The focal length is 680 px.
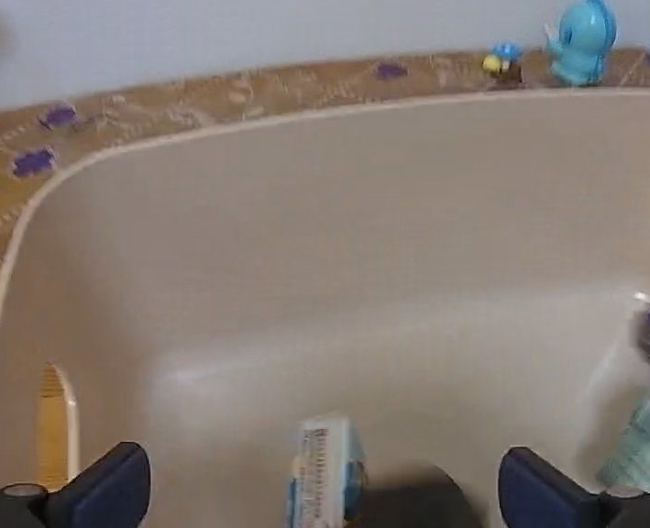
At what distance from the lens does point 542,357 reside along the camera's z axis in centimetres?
30.9

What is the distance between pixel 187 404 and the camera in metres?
0.29

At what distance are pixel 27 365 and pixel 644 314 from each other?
0.888 ft

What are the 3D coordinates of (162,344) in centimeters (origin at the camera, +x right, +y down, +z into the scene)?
(-7.1, 3.5, 29.4)

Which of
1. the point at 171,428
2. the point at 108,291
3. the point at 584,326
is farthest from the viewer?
the point at 584,326

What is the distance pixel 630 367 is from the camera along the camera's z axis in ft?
1.00

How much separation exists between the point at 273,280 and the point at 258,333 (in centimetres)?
3.1

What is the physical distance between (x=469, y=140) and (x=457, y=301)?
0.09 meters

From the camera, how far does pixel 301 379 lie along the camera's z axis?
30.3cm

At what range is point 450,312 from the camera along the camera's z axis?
32.0 cm

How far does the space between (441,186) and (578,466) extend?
0.13 meters

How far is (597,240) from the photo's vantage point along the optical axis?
12.29 inches

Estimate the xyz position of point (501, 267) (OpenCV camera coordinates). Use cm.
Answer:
(8.2, 0.1, 31.2)

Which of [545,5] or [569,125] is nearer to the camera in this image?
[569,125]

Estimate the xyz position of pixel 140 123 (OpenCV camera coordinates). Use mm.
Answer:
(-128, -99, 462)

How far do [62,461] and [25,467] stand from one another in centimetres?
12.1

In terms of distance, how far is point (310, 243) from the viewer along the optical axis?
278mm

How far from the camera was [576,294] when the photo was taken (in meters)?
0.33

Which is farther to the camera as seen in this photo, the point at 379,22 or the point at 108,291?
the point at 379,22

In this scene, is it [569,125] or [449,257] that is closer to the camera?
[569,125]

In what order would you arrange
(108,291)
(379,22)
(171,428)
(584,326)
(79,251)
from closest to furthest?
(79,251) → (108,291) → (171,428) → (584,326) → (379,22)

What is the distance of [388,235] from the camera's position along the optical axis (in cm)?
28.4

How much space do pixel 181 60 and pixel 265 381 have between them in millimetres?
296
